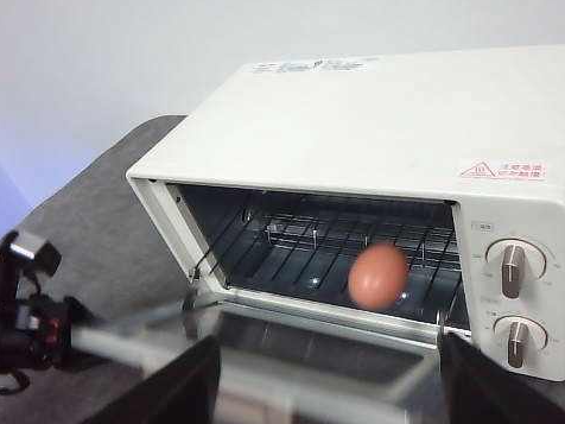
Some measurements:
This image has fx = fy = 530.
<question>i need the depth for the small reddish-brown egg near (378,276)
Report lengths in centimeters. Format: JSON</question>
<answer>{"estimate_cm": 43.4}</answer>
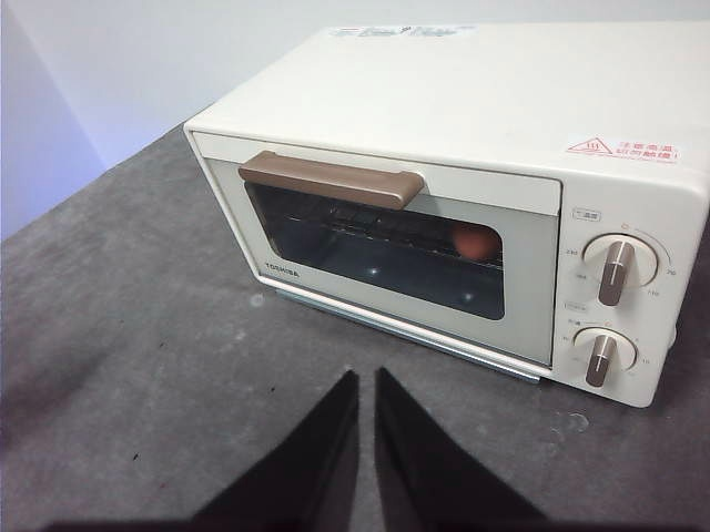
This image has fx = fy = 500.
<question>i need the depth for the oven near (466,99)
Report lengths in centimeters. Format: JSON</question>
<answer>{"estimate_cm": 33.5}</answer>
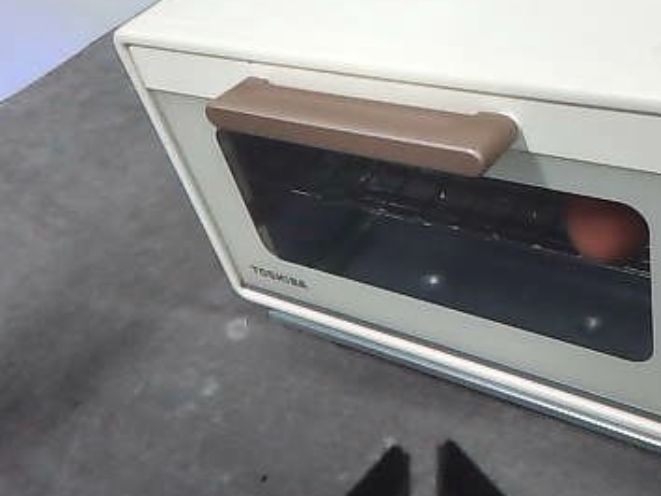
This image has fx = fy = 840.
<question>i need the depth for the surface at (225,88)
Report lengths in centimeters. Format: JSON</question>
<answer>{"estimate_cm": 40.3}</answer>
